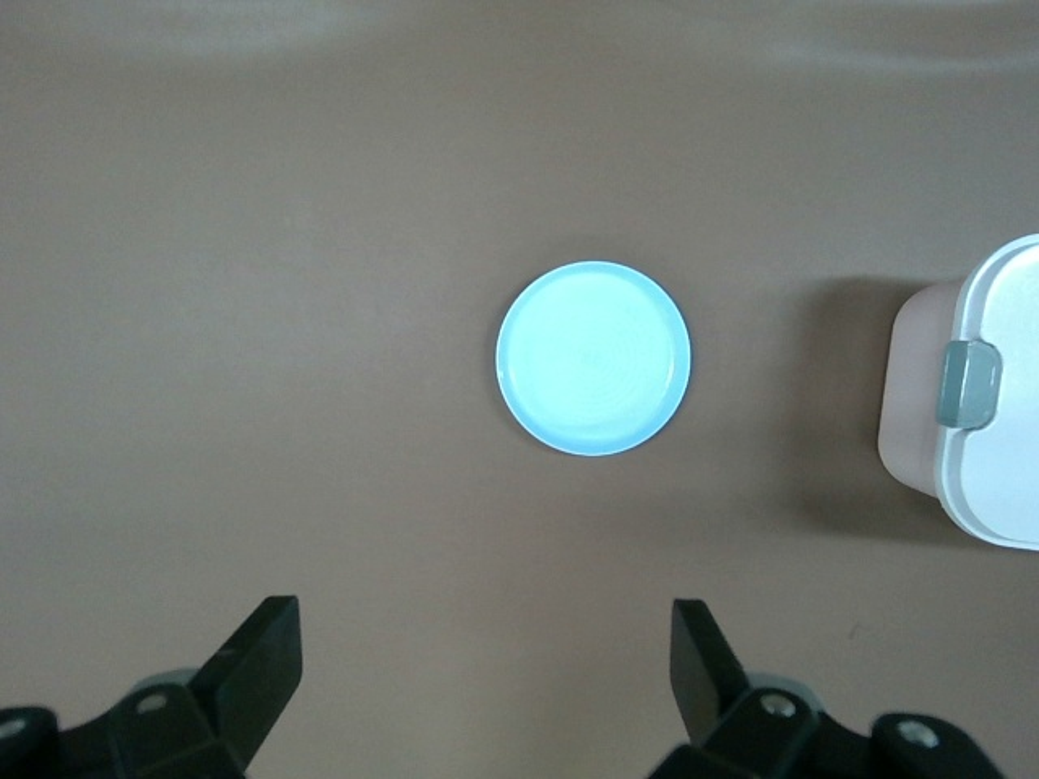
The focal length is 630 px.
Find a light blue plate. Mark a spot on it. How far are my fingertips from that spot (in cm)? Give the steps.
Where the fingertips would meet: at (485, 634), depth ≈ 16.4 cm
Light blue plate: at (591, 359), depth ≈ 61.4 cm
Ahead = object depth - fingertip depth = 61.4 - 16.4 = 45.0 cm
Right of the fingertips ≈ 7.6 cm
Down from the fingertips ≈ -9.8 cm
Distance = √(ahead² + right² + down²) = √(45.0² + 7.6² + (-9.8)²) = 46.7 cm
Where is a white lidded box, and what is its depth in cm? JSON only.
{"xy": [982, 406], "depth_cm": 46.3}
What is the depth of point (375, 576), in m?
0.634
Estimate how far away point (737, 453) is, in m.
0.625
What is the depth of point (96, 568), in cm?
63.5
